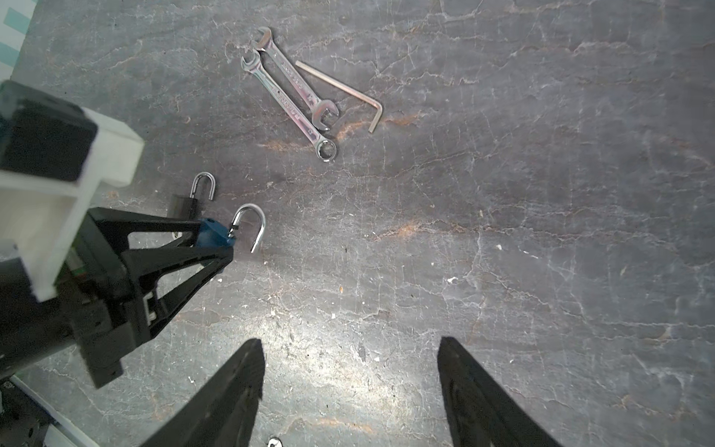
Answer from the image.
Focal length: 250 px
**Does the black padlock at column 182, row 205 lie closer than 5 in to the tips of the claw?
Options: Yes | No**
No

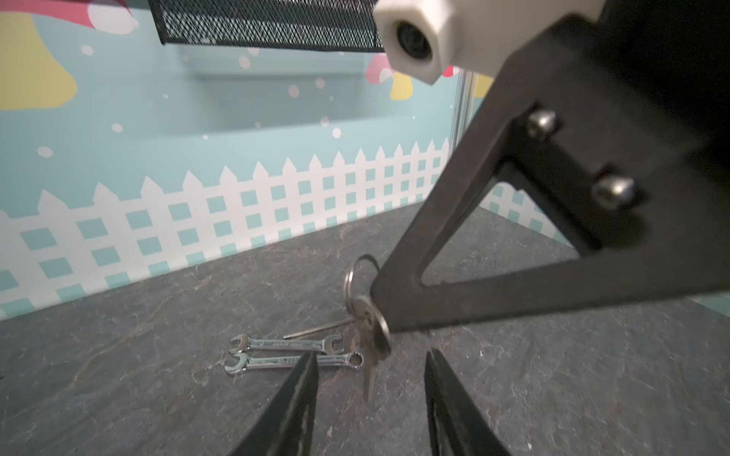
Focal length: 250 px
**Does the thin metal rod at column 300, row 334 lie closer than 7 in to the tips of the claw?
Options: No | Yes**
No

